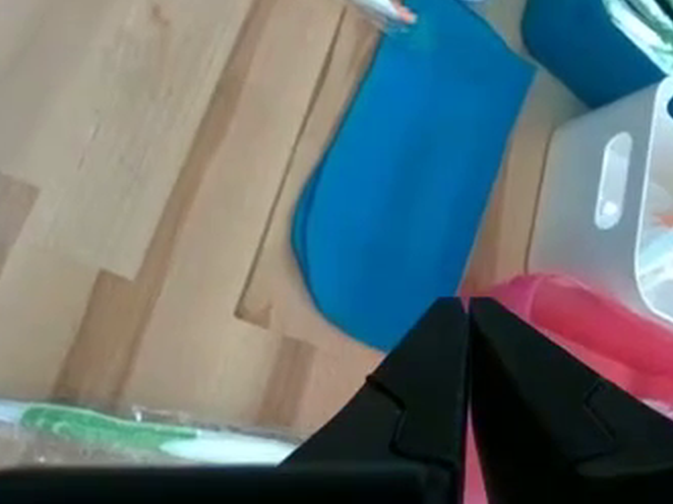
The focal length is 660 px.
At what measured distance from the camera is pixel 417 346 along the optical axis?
3.39 inches

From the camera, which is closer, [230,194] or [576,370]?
[576,370]

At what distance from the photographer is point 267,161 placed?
305 millimetres

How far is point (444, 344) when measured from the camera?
86 millimetres

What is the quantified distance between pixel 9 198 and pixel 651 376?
1.281ft

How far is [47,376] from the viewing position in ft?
0.833

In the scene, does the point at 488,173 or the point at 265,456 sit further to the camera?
the point at 488,173

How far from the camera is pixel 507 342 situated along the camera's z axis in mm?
85

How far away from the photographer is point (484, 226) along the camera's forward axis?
37.2cm

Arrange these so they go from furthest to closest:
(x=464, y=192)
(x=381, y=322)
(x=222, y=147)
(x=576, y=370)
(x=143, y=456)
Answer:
1. (x=464, y=192)
2. (x=381, y=322)
3. (x=222, y=147)
4. (x=143, y=456)
5. (x=576, y=370)

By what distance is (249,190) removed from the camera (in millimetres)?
300

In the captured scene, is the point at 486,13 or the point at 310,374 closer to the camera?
the point at 310,374

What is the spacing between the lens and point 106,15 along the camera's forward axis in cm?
27.3

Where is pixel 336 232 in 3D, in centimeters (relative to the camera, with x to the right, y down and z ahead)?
(0.1, -0.9, 31.8)

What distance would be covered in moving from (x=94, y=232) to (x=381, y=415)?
22.1cm

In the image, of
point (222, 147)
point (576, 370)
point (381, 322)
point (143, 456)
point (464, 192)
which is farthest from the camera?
point (464, 192)

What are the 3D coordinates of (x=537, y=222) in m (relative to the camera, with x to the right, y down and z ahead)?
(0.122, -0.018, 0.391)

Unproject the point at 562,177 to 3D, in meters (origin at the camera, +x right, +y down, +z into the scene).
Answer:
(0.135, -0.044, 0.382)

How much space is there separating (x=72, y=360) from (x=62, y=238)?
45mm

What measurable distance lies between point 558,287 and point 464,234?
65 millimetres

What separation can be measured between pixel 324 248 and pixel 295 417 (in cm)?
7.7

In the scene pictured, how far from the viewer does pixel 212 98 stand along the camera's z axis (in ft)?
0.966

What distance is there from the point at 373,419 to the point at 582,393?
0.076 feet
